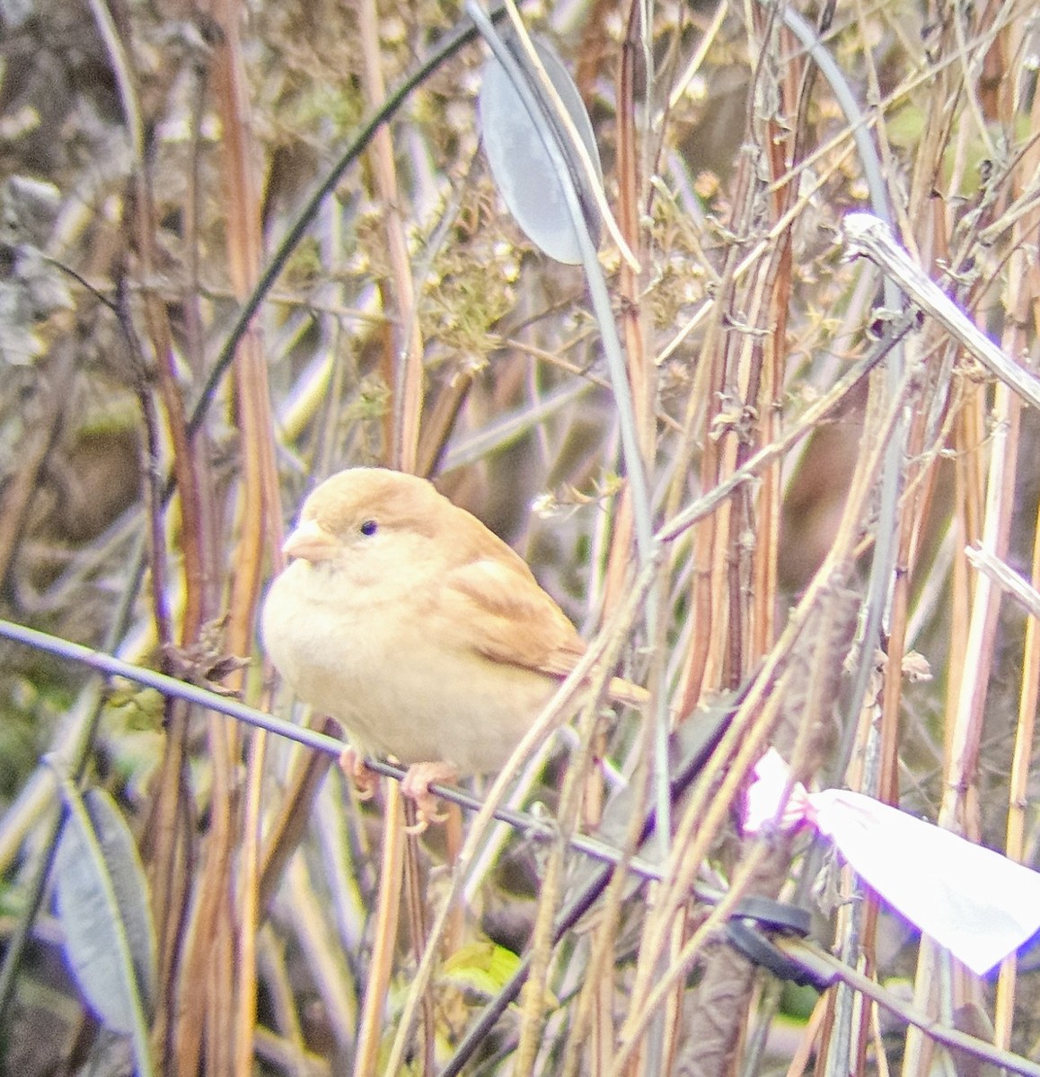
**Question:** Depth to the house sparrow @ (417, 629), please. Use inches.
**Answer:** approximately 18.8 inches

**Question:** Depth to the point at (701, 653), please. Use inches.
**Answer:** approximately 16.6 inches

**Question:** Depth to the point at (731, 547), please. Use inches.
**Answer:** approximately 16.0 inches

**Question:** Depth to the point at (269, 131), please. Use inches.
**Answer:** approximately 22.5 inches

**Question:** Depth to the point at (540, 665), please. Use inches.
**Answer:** approximately 19.7 inches

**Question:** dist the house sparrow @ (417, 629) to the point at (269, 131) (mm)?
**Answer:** approximately 184 millimeters

